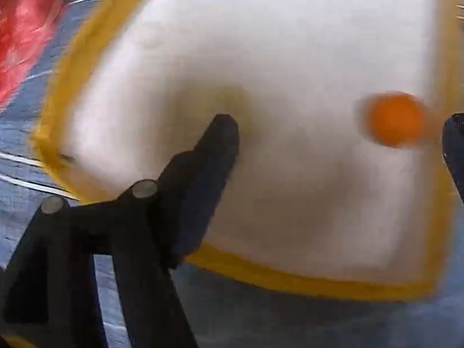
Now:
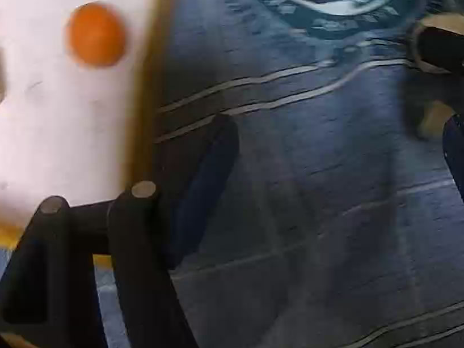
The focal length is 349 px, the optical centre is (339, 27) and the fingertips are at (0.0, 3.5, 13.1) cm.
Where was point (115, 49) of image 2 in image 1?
[416, 138]
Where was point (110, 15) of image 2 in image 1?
[415, 109]
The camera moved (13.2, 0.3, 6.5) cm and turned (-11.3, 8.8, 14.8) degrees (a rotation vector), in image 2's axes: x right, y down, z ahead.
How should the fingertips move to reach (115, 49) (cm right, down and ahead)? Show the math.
Match in image 1: (416, 138)
Lens distortion: too large to triangulate
Depth by eye ≈ 15.3 cm
Right of the camera ≈ -11.6 cm
Down from the camera ≈ 1.1 cm
Offset = (right, down, depth) − fingertips = (-11.6, 1.1, 15.3) − (0.0, 3.5, 13.1) = (-11.6, -2.4, 2.2) cm
Would the fingertips close on that exact spot? no
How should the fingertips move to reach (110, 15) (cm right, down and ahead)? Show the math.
Match in image 1: (415, 109)
Lens distortion: too large to triangulate
Depth by eye ≈ 15.3 cm
Right of the camera ≈ -11.9 cm
Down from the camera ≈ -0.6 cm
Offset = (right, down, depth) − fingertips = (-11.9, -0.6, 15.3) − (0.0, 3.5, 13.1) = (-11.9, -4.1, 2.2) cm
Would the fingertips close on that exact spot? no
